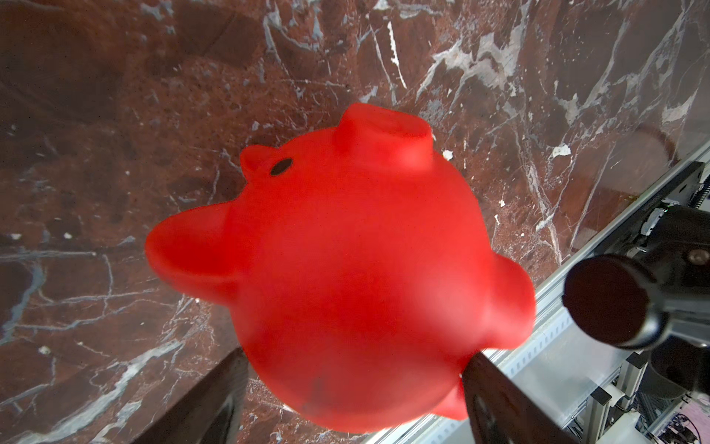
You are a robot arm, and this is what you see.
Q1. Checking: how far is the surface at [510, 53] from my camera right now, in mm? Leave out the unit.
A1. 167

Q2. How far is the surface at [116, 196] from me, looking through this camera, in mm? Leave out the unit.
A2. 112

Q3. Is the separation between the surface at [556, 139] and the camera under 370 mm? Answer yes or no.
A3. Yes.

